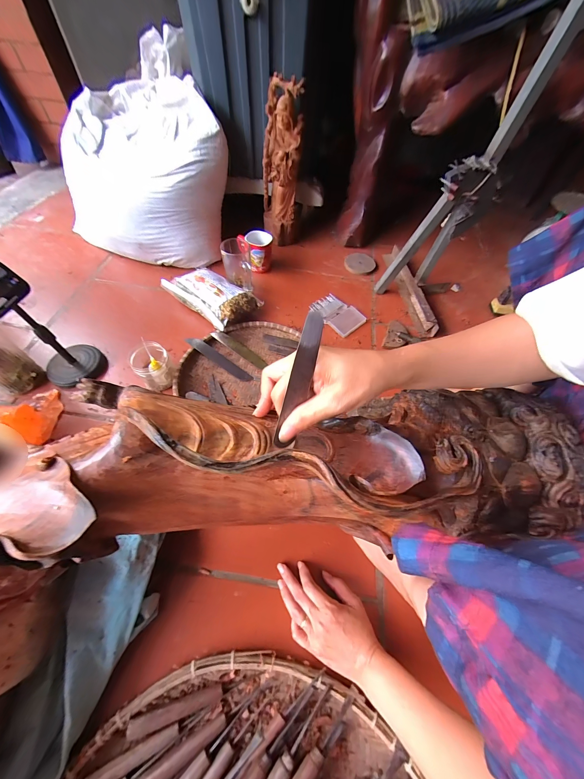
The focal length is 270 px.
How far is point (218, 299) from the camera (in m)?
0.69
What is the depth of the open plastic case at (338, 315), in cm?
75.2
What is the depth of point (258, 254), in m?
0.78
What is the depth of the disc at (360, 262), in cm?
89.0
